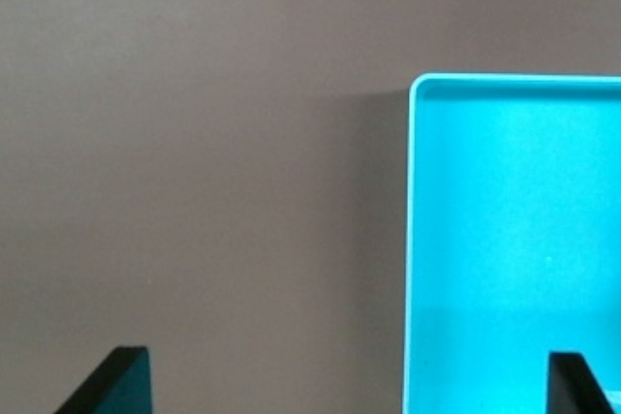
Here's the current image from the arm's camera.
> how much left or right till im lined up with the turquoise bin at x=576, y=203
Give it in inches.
Right 6.5 in.
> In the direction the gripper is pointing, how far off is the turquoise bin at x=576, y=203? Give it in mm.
411 mm.
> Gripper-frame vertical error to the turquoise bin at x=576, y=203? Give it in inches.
Down 2.4 in.
